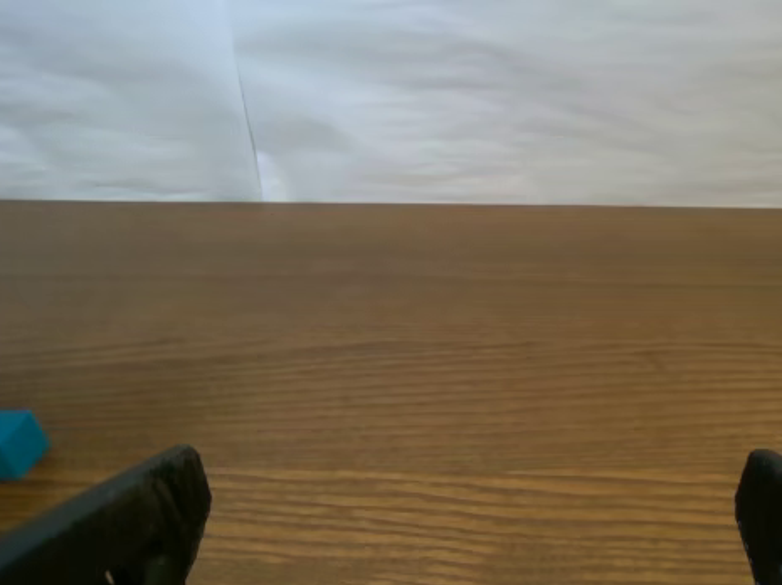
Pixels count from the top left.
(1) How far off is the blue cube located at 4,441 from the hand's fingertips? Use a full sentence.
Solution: The distance separating the blue cube located at 4,441 from the fingertips is 32 centimetres.
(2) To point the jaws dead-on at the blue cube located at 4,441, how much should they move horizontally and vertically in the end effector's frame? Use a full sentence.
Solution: Aligning the claw with the blue cube located at 4,441 in the tool frame takes 25 centimetres left and 13 centimetres down.
